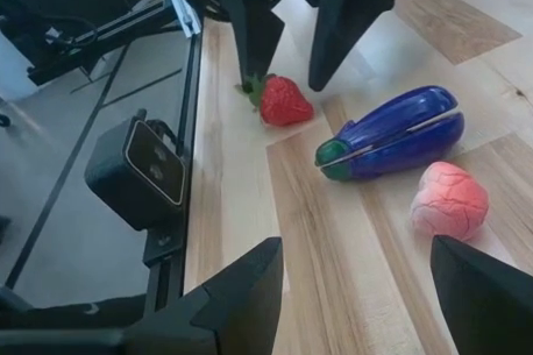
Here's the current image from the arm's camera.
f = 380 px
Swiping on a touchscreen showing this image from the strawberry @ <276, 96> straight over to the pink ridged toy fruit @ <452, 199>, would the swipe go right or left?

right

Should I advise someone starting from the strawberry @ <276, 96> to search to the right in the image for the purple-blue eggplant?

yes

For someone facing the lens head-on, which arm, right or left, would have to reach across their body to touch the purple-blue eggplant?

right

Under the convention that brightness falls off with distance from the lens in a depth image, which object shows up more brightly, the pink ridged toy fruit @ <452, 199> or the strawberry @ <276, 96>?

the pink ridged toy fruit

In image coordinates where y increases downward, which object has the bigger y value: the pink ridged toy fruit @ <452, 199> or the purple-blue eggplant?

the pink ridged toy fruit

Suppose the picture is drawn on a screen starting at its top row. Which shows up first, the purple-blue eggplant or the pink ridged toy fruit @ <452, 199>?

the purple-blue eggplant

